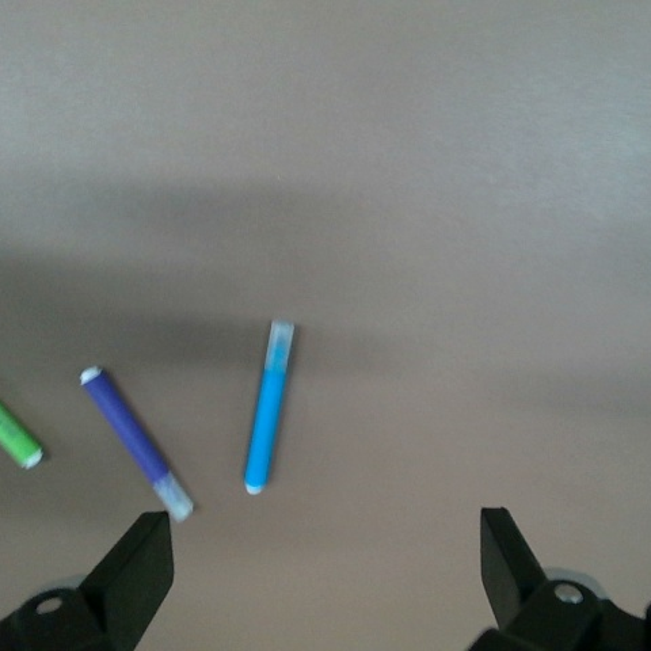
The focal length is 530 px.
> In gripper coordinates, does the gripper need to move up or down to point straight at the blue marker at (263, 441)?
The gripper should go down.
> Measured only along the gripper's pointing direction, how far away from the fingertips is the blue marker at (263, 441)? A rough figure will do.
Something like 21 centimeters.
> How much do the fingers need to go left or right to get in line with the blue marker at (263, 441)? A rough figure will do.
Close to 6 centimeters to the left.
